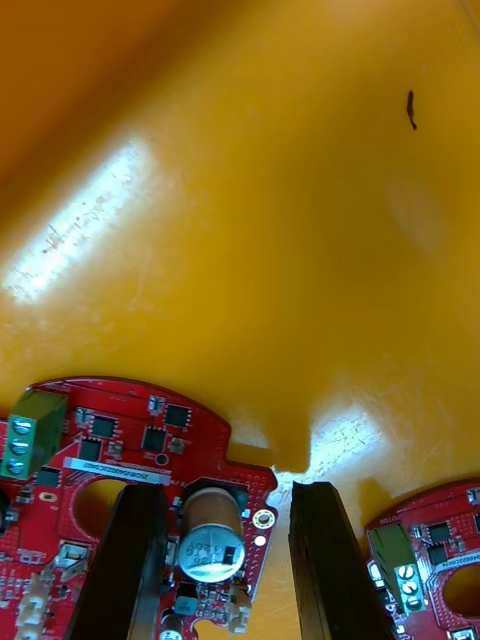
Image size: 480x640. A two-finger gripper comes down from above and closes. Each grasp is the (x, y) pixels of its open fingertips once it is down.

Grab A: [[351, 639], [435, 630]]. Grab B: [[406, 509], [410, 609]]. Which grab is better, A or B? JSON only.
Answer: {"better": "B", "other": "misses"}

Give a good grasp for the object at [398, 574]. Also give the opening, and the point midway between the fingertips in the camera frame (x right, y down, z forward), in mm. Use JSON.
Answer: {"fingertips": [[340, 566], [446, 558]], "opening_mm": 31, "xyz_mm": [47, 72, 111]}

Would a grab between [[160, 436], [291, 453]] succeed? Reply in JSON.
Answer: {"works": false, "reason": "misses"}

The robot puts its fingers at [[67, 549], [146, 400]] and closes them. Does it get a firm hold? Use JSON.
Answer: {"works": false, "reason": "misses"}

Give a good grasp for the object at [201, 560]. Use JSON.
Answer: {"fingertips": [[135, 521], [279, 512]]}

